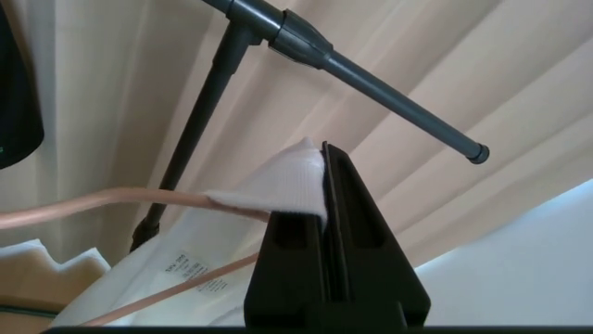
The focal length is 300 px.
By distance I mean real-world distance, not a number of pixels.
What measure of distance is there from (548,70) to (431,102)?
186mm

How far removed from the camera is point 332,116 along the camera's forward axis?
59.5cm

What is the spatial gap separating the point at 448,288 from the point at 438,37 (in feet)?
2.411

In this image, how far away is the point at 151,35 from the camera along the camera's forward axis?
475 millimetres

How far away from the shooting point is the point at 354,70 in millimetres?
262

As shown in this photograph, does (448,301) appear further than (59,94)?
Yes

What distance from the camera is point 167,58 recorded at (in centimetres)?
50.6

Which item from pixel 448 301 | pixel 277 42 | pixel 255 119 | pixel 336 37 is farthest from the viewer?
pixel 448 301

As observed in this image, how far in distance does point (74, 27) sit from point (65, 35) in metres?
0.024

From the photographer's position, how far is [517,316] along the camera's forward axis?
2.374 ft

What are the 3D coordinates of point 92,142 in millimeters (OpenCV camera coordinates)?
(-464, -59, 676)

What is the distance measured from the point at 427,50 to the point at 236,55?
1.161 feet

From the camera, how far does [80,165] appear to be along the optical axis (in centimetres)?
72.0

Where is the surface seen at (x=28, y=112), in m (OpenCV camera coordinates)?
(-0.501, -0.105, 0.552)

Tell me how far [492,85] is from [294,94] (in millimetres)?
349

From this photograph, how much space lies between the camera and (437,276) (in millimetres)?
903

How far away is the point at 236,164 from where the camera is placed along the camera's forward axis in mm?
725

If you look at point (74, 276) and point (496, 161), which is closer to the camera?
point (496, 161)

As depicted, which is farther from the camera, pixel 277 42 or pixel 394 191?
pixel 394 191

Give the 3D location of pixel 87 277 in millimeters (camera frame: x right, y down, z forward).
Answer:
(-740, 394, 1052)

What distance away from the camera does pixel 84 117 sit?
2.001 feet

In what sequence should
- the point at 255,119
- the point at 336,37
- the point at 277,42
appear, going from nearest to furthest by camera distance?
the point at 277,42, the point at 336,37, the point at 255,119

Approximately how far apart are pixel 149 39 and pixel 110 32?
60mm
